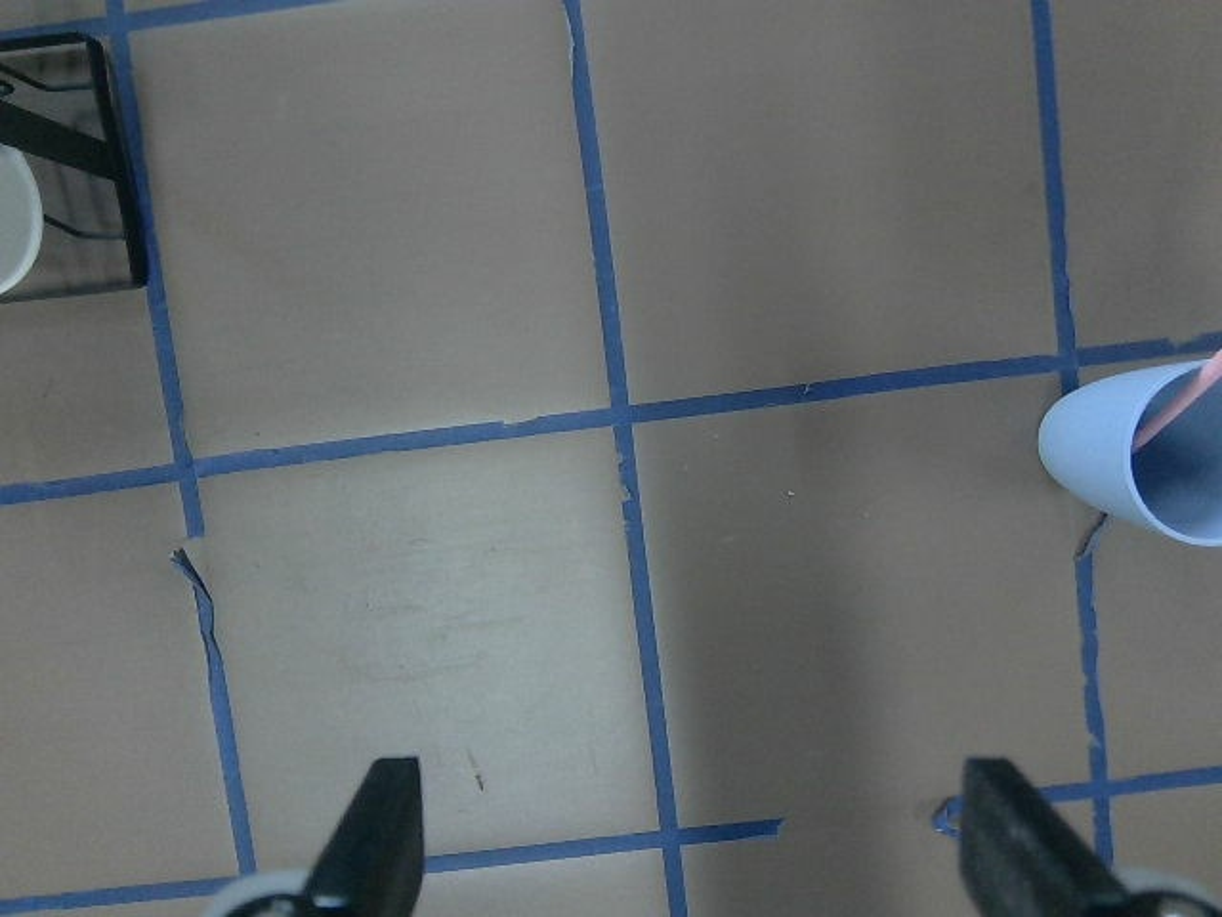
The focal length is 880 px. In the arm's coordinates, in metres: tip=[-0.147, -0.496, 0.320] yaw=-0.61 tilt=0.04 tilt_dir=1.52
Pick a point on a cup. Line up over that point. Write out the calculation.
Cup: at (1146, 459)
Going straight down, the gripper lands at: (651, 522)
Gap right in the image: about 0.262 m
Gap up in the image: about 0.033 m
Image right, in the arm's axes = (cos(yaw), sin(yaw)) = (cos(-0.61), sin(-0.61)) = (0.820, -0.573)
Image up, in the arm's axes = (-sin(yaw), cos(yaw)) = (0.573, 0.820)
Move = gap right * image right + gap up * image up = 0.262 * (0.820, -0.573) + 0.033 * (0.573, 0.820) = (0.234, -0.123) m
New position = tip + move = (-0.147, -0.496) + (0.234, -0.123) = (0.087, -0.619) m
Length of the move = sqrt(0.234^2 + (-0.123)^2) = 0.264 m
Lined up to begin with (within 0.02 m)? 0.264 >= 0.02, so no
